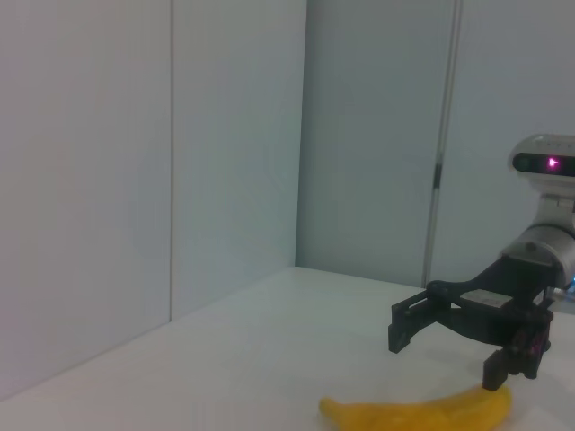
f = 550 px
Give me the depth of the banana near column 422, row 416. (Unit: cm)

46cm

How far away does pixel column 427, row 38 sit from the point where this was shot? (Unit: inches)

35in

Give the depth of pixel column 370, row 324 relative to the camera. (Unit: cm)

75cm

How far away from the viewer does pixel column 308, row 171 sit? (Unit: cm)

102cm

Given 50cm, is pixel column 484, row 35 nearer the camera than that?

No

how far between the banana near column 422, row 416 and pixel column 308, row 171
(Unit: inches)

24in

